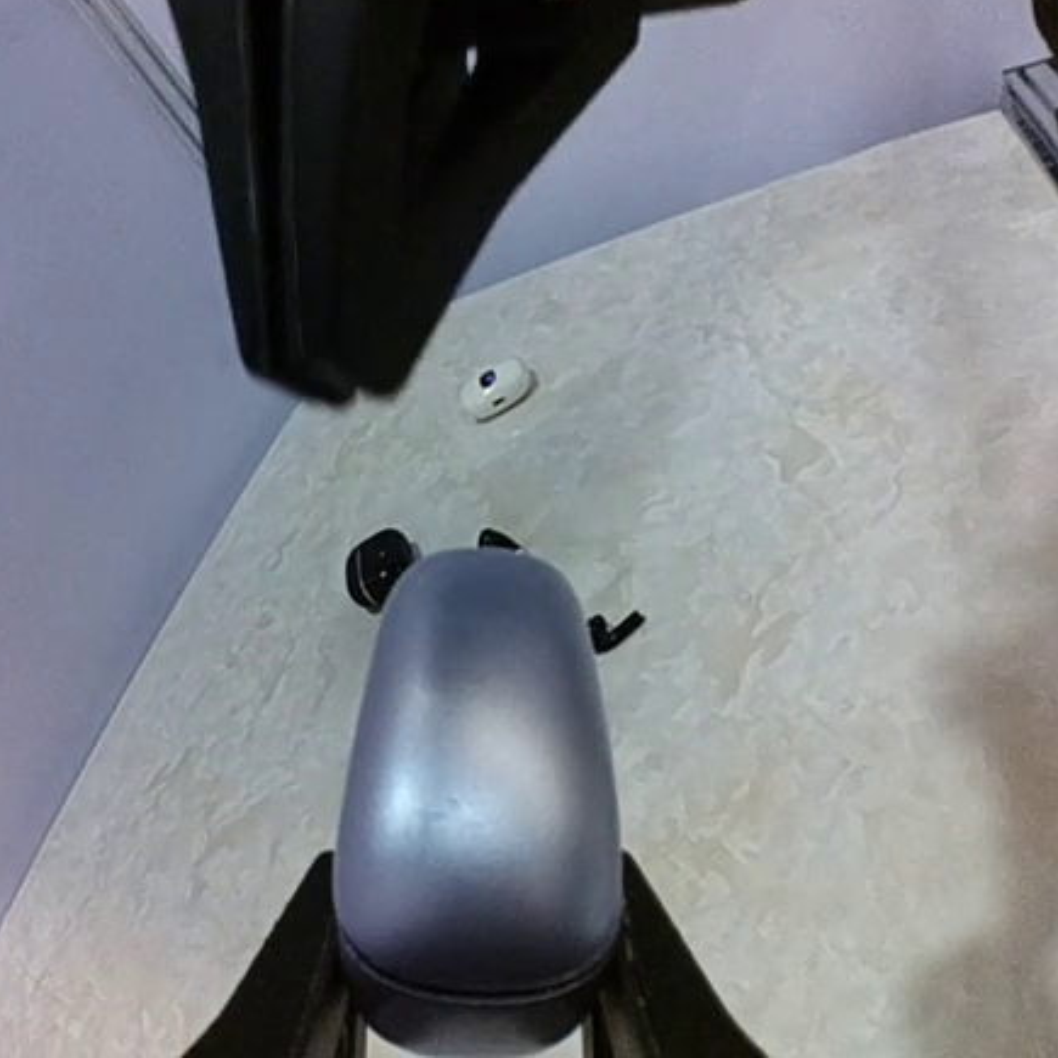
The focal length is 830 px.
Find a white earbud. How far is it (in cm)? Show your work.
Position in the image: (499, 390)
Endpoints: (464, 405), (531, 372)
Size in pixels = √((531 - 464)² + (405 - 372)²) = 75 px
Physical size ≈ 5.4 cm
Distance = focal length · physical size / size in pixels = 830 · 5.4 / 75 = 59.8 cm
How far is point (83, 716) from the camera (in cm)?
58.7
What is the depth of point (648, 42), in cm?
63.2
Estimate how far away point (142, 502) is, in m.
0.68
